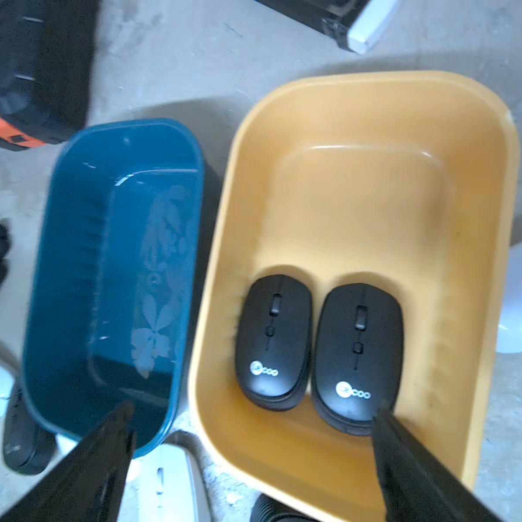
(1) How wide does the hand have to open to take the black mouse at (x=275, y=321) (inches)? Roughly is fine.
Solution: 2 inches
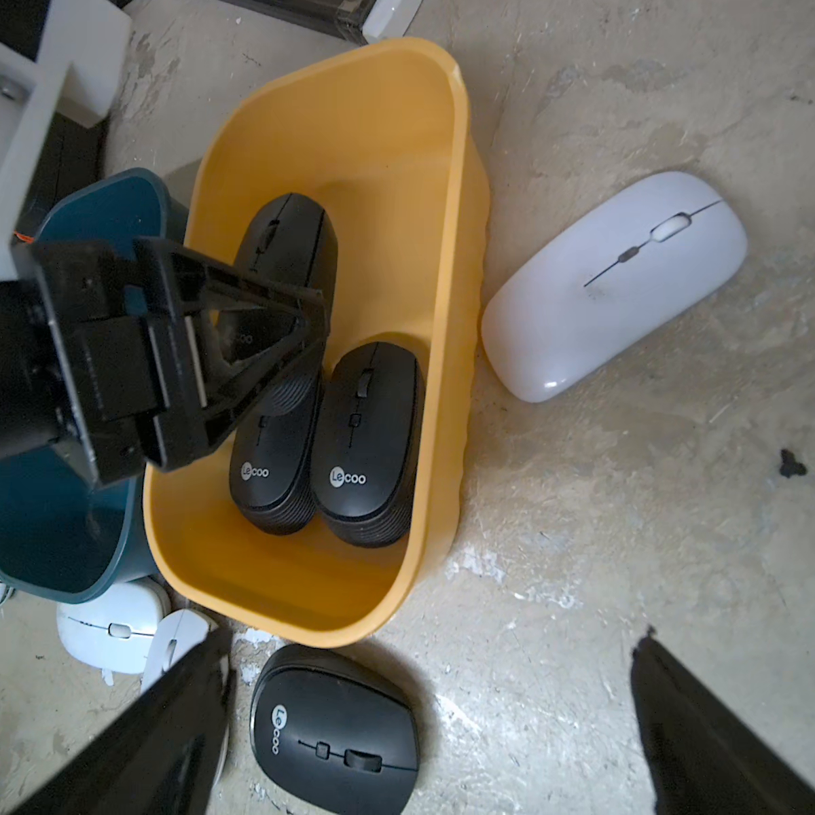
(2) How wide does the hand have to open to take the matte white mouse at (x=657, y=247) (inches)? Roughly is fine.
Solution: 2 inches
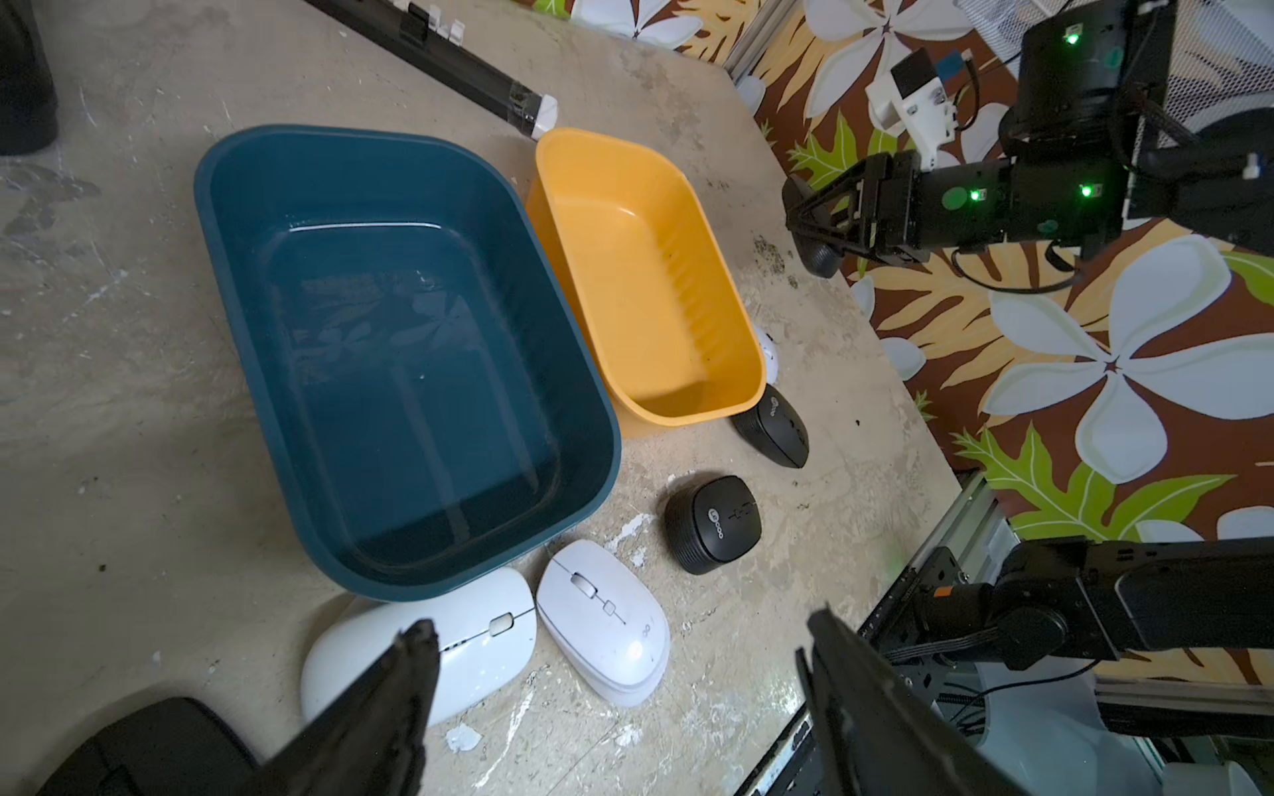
(3) How wide does the hand have to open to take the white mouse at (x=599, y=611) (inches)? Roughly is fine.
Solution: 2 inches
